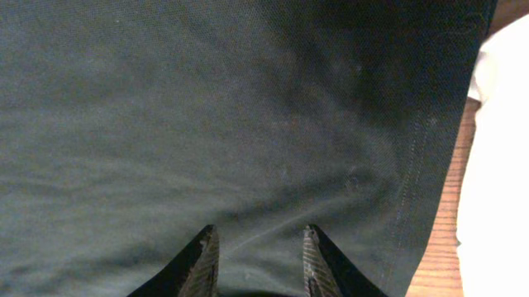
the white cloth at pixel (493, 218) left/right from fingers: Right: 11 centimeters.
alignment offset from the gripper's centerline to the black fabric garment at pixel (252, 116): Left: 0 centimeters, then up: 3 centimeters.
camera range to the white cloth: 13 centimeters.
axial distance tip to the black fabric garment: 6 centimeters.
